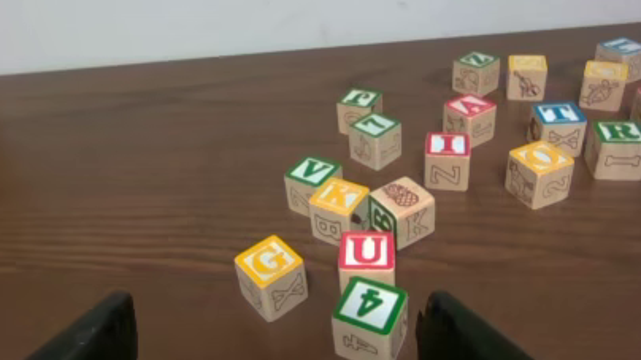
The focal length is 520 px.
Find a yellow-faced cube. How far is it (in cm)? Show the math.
Pixel: (540, 168)
Edge pixels: (532, 208), (545, 141)
Size in the image = √((545 − 532)² + (208 − 141)²) = 68 px
Physical size ≈ 4.7 cm
Depth = focal length × physical size / size in the image = 520 × 4.7 / 68 = 35.9 cm
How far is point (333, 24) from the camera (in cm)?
60.2
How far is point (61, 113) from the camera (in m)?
0.567
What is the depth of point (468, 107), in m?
0.401
